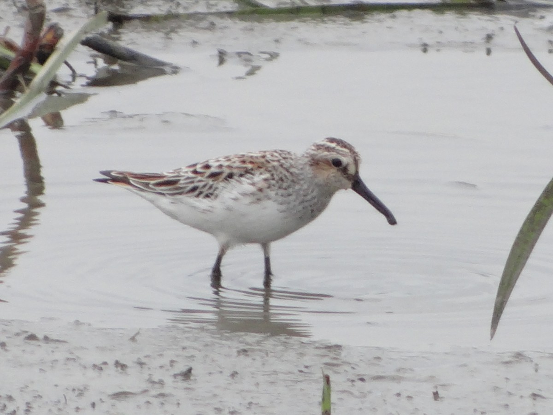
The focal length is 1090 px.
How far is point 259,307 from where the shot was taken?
24.1 feet

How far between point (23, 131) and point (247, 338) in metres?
5.73

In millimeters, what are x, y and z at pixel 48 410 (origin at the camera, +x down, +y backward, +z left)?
(997, -5344, 1122)

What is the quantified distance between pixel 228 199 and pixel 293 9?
309 inches

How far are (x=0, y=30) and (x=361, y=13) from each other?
5.00 meters

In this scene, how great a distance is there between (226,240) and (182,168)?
0.82 m

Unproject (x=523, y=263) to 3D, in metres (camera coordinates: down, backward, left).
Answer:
(0.21, -4.11, -0.93)

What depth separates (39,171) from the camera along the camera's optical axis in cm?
1028

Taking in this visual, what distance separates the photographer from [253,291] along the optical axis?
7.73 metres

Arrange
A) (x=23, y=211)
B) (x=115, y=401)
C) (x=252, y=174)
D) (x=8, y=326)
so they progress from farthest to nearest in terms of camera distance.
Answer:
(x=23, y=211) > (x=252, y=174) > (x=8, y=326) > (x=115, y=401)

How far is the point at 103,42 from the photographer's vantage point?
12945mm

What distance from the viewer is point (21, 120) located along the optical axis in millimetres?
11750

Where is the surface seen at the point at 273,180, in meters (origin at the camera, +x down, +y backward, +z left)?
(-0.19, -7.77, 0.02)

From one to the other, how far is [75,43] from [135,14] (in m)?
4.73

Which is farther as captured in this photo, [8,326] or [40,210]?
[40,210]

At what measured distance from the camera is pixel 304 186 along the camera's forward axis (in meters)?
7.86

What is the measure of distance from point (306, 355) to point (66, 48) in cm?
565

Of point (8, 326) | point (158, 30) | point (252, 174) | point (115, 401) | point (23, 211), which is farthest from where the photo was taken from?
point (158, 30)

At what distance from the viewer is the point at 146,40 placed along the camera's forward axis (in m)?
14.6

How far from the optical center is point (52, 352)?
6.16 metres

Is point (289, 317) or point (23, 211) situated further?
point (23, 211)

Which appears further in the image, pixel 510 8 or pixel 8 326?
pixel 510 8

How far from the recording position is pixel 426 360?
6.14 m
